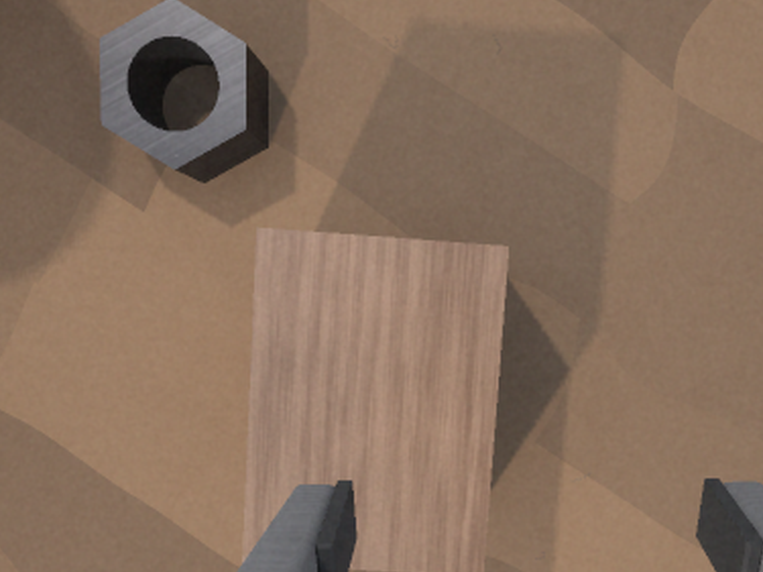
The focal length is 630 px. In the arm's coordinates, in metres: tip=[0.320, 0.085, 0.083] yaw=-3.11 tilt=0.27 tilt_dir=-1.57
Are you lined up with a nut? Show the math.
Nut: at (149, 74)
Going straight down, the gripper lands at: (494, 408)
Offset right in the picture ≈ -0.097 m
Offset up in the picture ≈ 0.097 m
Picture right, in the arm's axes = (cos(yaw), sin(yaw)) = (cos(-3.11), sin(-3.11)) = (-1.000, -0.032)
Picture up, in the arm's axes = (-sin(yaw), cos(yaw)) = (0.032, -1.000)
Move = offset right × picture right + offset up × picture up = -0.097 × (-1.000, -0.032) + 0.097 × (0.032, -1.000) = (0.100, -0.094) m
Goal = tip + move = (0.320, 0.085) + (0.100, -0.094) = (0.420, -0.009) m
Length of the move = √(0.100² + (-0.094)²) = 0.137 m
Lined up (within 0.02 m)? 0.137 ≥ 0.02, so no
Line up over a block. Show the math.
Block: at (379, 389)
Going straight down, the gripper lands at: (494, 408)
Offset right in the picture ≈ -0.030 m
Offset up in the picture ≈ 0.013 m
Picture right, in the arm's axes = (cos(yaw), sin(yaw)) = (cos(-3.11), sin(-3.11)) = (-1.000, -0.032)
Picture up, in the arm's axes = (-sin(yaw), cos(yaw)) = (0.032, -1.000)
Move = offset right × picture right + offset up × picture up = -0.030 × (-1.000, -0.032) + 0.013 × (0.032, -1.000) = (0.030, -0.012) m
Goal = tip + move = (0.320, 0.085) + (0.030, -0.012) = (0.350, 0.073) m
Length of the move = √(0.030² + (-0.012)²) = 0.032 m
Lined up to begin with (within 0.02 m)? 0.032 ≥ 0.02, so no
